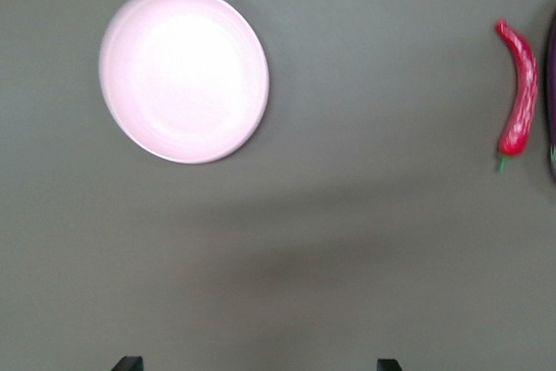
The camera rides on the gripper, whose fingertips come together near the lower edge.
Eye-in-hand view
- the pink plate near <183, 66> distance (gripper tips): 41 cm.
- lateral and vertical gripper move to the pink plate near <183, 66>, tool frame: Left by 12 cm and up by 22 cm.
